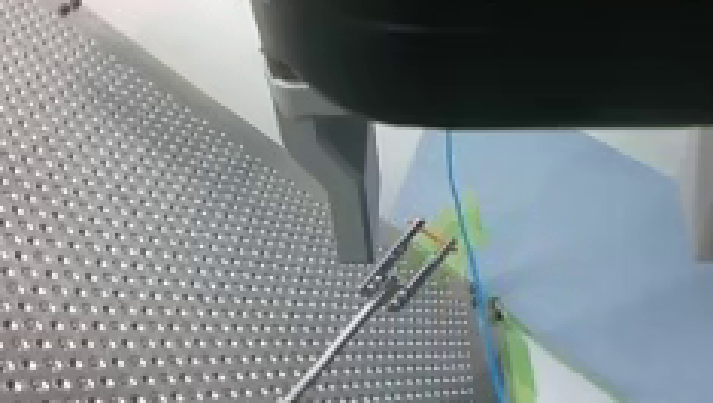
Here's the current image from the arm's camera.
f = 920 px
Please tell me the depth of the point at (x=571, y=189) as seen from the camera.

It's about 133.4 centimeters away.

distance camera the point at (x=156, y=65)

94.3 centimeters, roughly.

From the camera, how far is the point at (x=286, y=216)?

The point at (x=286, y=216) sits about 86.4 centimeters away.

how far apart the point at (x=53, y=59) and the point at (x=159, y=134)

roughly 10.5 centimeters

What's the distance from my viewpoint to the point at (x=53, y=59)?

81.5 centimeters.

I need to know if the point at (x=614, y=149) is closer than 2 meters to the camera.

Yep.

